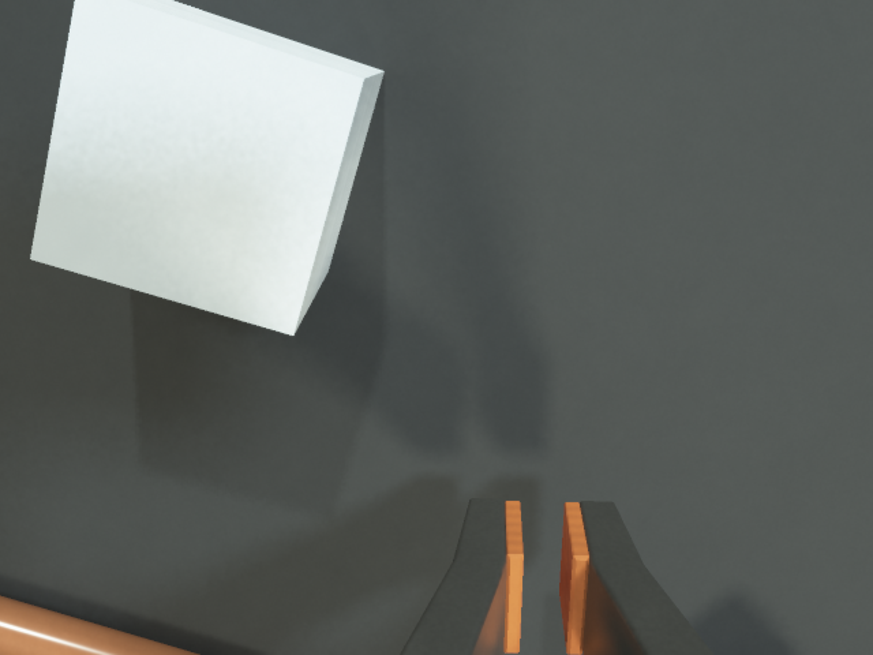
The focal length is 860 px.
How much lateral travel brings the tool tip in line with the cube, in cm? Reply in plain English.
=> 4.4 centimeters to the left or so.
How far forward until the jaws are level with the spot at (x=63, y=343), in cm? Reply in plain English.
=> About 2.0 centimeters.
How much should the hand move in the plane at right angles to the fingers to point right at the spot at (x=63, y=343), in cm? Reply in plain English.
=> Just 8.2 centimeters to the left and 2.7 centimeters up.
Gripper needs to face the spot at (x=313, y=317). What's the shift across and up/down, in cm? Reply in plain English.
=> It needs 3.9 centimeters to the left and 3.1 centimeters up.
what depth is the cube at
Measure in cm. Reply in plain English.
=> Approximately 10.6 centimeters.
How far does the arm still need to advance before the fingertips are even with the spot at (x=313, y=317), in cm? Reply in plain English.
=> Close to 2.2 centimeters.
